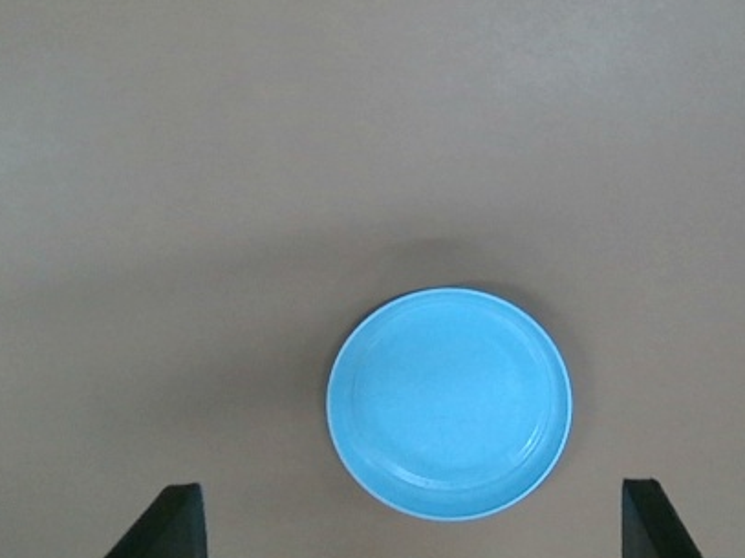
| sideways offset of the blue plate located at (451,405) from fingertips | 0.3 inches right |
| remaining stroke from the fingertips to the blue plate | 16.3 inches |
